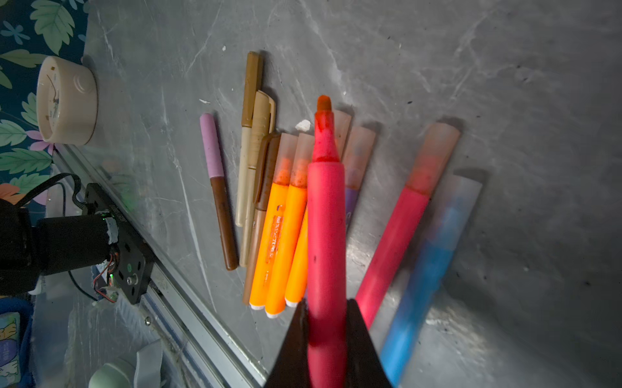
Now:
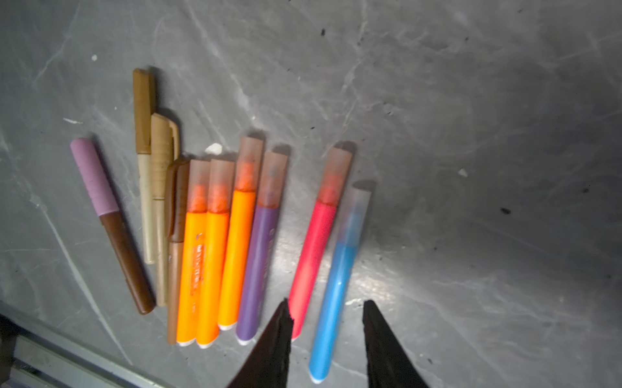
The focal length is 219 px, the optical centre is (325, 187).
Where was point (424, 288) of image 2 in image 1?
[558, 337]
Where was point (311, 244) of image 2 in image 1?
[391, 237]
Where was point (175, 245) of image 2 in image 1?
[259, 213]
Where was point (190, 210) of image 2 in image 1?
[275, 182]
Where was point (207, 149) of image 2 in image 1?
[297, 126]
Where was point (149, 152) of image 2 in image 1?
[250, 126]
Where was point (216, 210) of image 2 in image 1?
[297, 184]
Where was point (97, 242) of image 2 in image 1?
[207, 200]
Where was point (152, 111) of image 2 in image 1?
[257, 88]
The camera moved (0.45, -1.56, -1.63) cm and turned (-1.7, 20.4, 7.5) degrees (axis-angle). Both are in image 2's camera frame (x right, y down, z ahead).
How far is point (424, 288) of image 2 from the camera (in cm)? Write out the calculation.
Same point in image 1: (558, 337)
Lens distortion: small, but non-square pixels can throw off triangulation
Depth ≈ 15.3 cm
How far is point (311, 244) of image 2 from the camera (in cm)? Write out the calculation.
Same point in image 1: (391, 237)
Lens distortion: small
Corrected for the turn = (391, 237) rotated by (1.7, -20.4, -7.5) degrees = (316, 224)
Disparity in y = 224 - 244 = -20 px
Pixels from centre = 224 - 187 = 37 px
Depth = (focal length × move down - pixels from centre × move ahead) / disparity = (219 × (-1.56) - 37 × (-1.63)) / (-20) = (-341.64 - (-60.31)) / (-20) = -281.33 / (-20) = 14.1 cm
